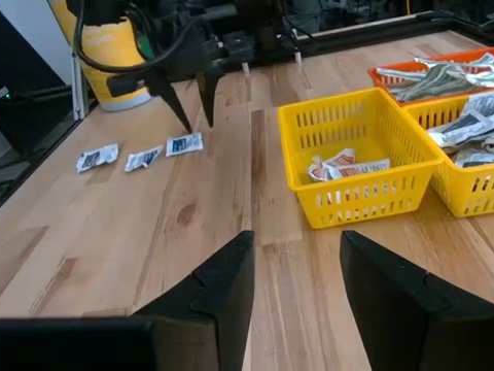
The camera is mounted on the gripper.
required lateral move for the yellow basket located at (357,120) - Right
depth at the yellow basket located at (357,120) - 368 millimetres
fingertips to the white packet located at (101,156) - 433 millimetres
